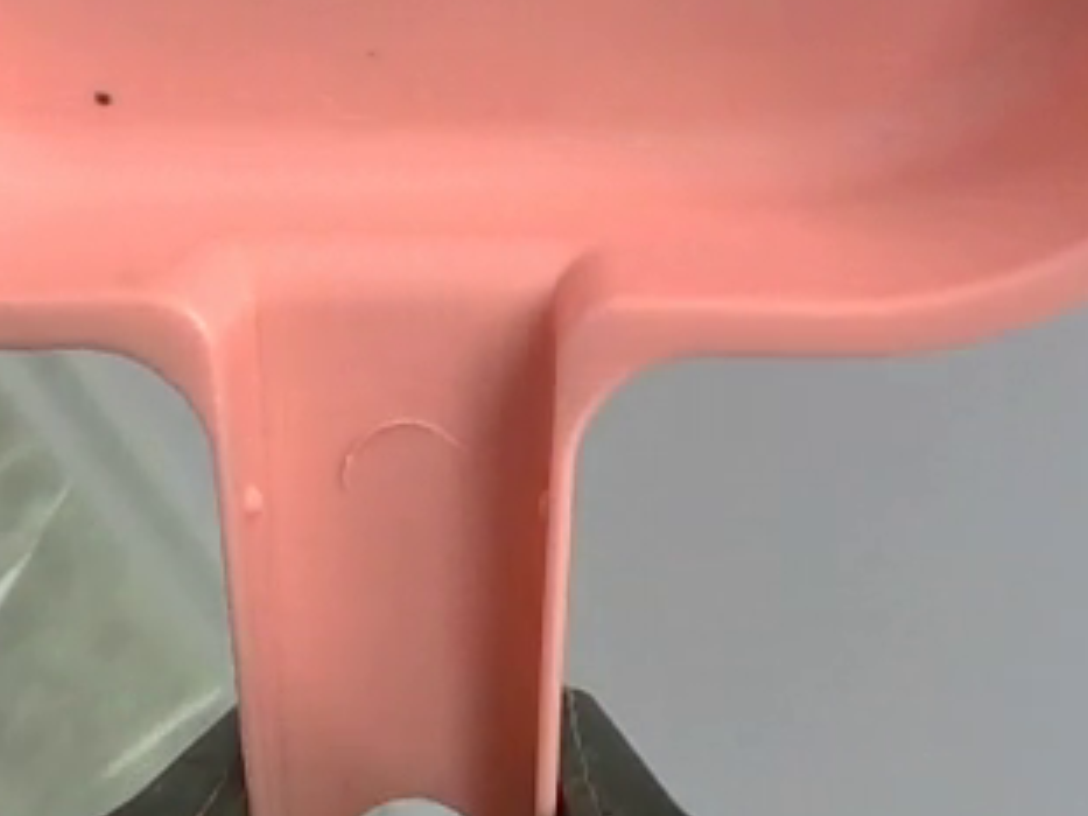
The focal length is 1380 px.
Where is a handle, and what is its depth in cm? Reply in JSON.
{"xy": [386, 429], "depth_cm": 10.7}
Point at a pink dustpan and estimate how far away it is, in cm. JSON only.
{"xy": [393, 78], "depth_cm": 12.0}
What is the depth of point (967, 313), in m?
0.097
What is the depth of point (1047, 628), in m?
0.388
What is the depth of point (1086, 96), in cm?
11.0
